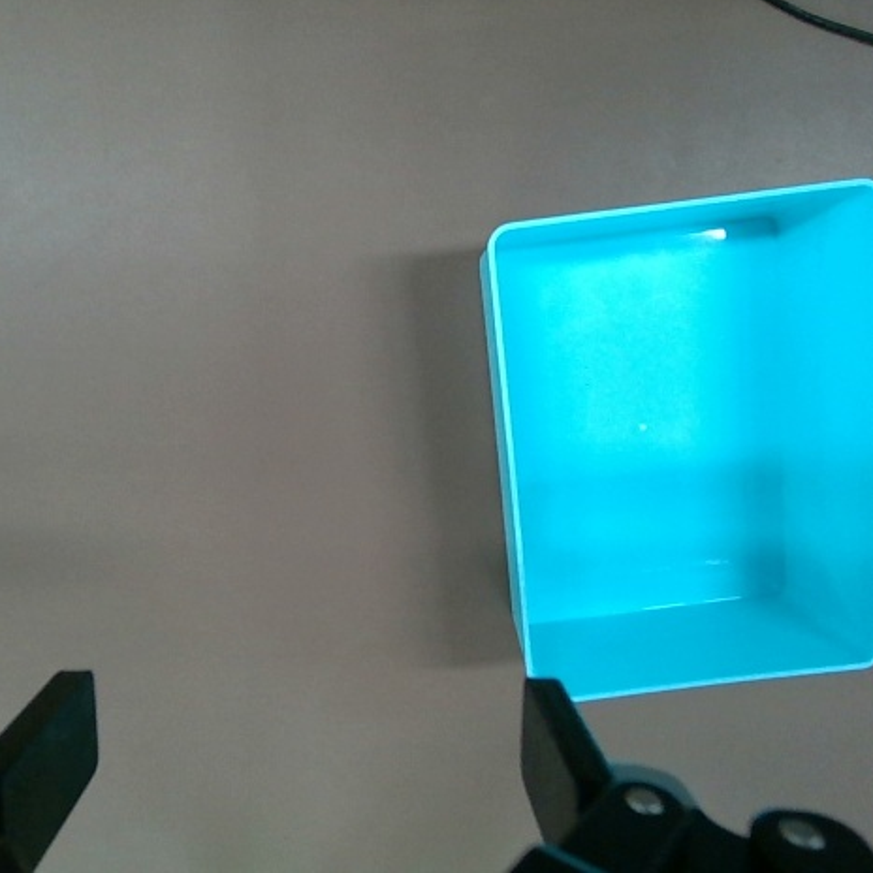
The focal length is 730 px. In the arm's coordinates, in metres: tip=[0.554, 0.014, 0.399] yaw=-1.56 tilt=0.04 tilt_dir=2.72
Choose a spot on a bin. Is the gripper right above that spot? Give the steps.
Bin: pixel (508, 441)
Where the gripper would land: (353, 421)
Offset right in the picture ≈ 0.106 m
Offset up in the picture ≈ -0.003 m
Picture right, in the arm's axes = (cos(yaw), sin(yaw)) = (cos(-1.56), sin(-1.56)) = (0.011, -1.000)
Picture up, in the arm's axes = (-sin(yaw), cos(yaw)) = (1.000, 0.011)
Move = offset right * picture right + offset up * picture up = 0.106 * (0.011, -1.000) + (-0.003) * (1.000, 0.011) = (-0.002, -0.106) m
Target = tip + move = (0.554, 0.014) + (-0.002, -0.106) = (0.552, -0.092) m
Distance to move = sqrt((-0.002)^2 + (-0.106)^2) = 0.106 m
Lined up (within 0.02 m)? 0.106 >= 0.02, so no
